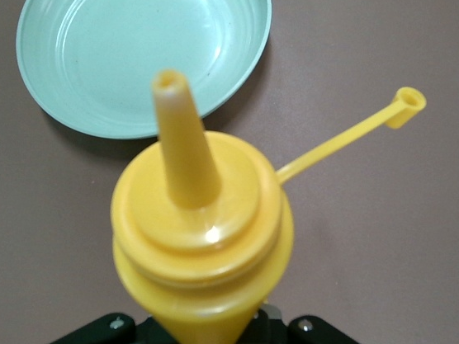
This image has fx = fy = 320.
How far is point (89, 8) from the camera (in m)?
0.272
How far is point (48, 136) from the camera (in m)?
0.253
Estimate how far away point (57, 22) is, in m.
0.264
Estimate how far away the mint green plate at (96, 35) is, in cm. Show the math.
True size ≈ 18.3 cm
Edges: (17, 57), (259, 57)
Size in the image = 259 − 17 = 242 px
Depth = focal length × true size / size in the image = 320 × 18.3 / 242 = 24.2 cm
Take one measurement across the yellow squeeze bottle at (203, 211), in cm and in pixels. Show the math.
True size ≈ 4.5 cm
Edges: (126, 288), (261, 154)
Size in the image = √((261 − 126)² + (288 − 154)²) = 190 px
